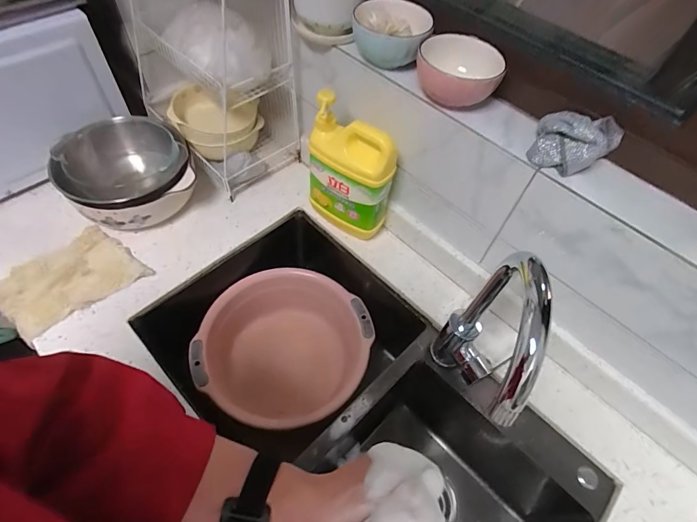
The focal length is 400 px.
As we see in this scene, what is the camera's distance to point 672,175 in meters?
0.484

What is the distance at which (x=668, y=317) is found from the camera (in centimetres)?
47.8

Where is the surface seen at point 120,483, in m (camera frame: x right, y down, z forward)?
(-0.162, 0.158, 0.284)

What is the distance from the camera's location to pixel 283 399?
80.6cm

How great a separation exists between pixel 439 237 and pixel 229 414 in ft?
1.541

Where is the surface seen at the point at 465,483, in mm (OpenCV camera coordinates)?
(216, 413, 742)

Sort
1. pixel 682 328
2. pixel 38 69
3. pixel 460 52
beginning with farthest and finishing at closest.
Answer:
1. pixel 38 69
2. pixel 460 52
3. pixel 682 328

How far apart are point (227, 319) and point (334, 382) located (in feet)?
0.828

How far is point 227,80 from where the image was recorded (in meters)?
0.644

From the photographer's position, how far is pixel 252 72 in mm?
674

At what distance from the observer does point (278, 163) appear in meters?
0.842

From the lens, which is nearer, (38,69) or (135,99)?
(38,69)

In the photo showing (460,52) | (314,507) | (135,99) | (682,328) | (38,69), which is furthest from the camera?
(135,99)

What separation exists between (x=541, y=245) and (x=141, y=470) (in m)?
0.527

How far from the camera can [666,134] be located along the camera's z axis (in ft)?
1.528

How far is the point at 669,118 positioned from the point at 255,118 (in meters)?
0.695

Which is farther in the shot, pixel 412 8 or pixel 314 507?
pixel 412 8

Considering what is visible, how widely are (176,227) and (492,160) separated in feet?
1.846

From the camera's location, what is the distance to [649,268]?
18.16 inches

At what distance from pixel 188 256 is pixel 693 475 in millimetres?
849

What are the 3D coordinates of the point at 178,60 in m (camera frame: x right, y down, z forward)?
(-0.295, -0.349, 0.694)

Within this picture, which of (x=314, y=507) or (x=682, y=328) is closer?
(x=314, y=507)

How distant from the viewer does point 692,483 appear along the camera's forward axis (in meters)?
0.563
